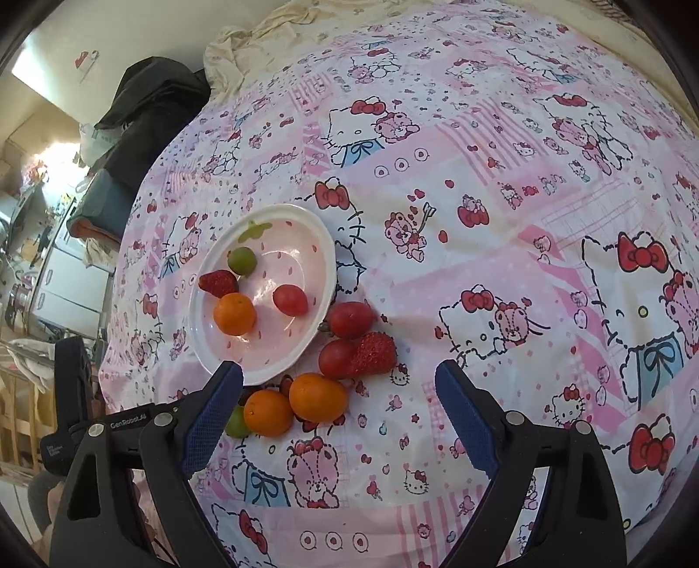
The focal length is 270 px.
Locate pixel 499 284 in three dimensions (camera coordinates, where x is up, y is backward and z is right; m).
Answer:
(0.005, -0.167, 0.114)

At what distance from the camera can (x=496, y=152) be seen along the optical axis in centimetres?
19.1

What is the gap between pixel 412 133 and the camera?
9.73 inches

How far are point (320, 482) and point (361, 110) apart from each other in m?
0.41

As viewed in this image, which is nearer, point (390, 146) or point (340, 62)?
point (390, 146)

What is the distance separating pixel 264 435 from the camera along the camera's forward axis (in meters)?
0.20

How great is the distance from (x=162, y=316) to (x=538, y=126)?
0.53 metres

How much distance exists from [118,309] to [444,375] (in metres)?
0.55

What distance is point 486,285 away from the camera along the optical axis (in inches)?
6.75

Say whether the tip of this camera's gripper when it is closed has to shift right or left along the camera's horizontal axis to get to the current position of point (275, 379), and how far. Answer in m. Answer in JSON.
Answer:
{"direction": "left", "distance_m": 0.059}

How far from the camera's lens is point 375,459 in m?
0.17

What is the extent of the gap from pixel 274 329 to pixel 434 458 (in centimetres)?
19.0

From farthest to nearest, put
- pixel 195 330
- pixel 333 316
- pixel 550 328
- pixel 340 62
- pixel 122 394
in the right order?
pixel 340 62, pixel 122 394, pixel 195 330, pixel 333 316, pixel 550 328

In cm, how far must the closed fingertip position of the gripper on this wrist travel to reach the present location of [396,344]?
8.0

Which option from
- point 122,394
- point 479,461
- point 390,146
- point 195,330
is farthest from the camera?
point 122,394

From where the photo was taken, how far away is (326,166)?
0.28 meters

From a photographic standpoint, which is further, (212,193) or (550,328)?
(212,193)

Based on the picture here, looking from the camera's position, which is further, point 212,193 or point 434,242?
point 212,193

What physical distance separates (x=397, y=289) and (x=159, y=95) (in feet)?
3.99

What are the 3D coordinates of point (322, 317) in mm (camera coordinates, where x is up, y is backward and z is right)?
(-22, -214, -13)

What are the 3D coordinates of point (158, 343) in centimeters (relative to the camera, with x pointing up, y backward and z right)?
(-8.0, -33.4, -27.0)

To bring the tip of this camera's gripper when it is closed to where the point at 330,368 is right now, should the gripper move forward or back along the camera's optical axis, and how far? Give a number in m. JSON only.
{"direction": "forward", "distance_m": 0.065}

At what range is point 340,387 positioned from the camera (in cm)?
19.2

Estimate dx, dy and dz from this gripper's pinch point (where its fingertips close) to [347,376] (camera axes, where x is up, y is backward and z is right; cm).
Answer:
(-2.6, -6.1, 0.5)

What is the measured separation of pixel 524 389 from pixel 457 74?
37.9 cm

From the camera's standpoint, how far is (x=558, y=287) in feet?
0.46

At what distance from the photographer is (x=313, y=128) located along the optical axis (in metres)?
0.34
